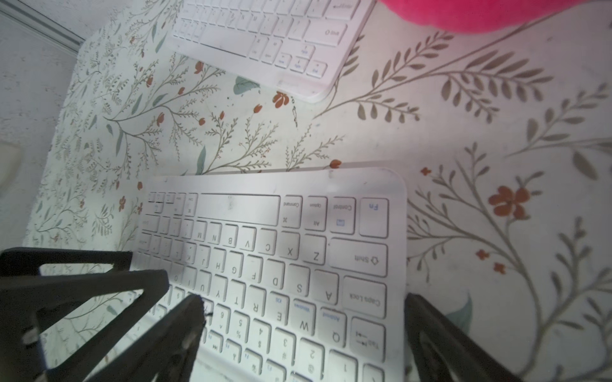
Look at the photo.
<question>What direction, left or right, puts the gripper in line with the pink plush toy?</question>
<answer>right</answer>
<question>What's the range from the camera to the pink plush toy? A rough figure will do.</question>
<answer>9cm</answer>
<question>How far above or below the gripper's pointing line does the pink plush toy sit in the in-hand camera? A rough figure will do.</question>
<answer>up: 11cm</answer>
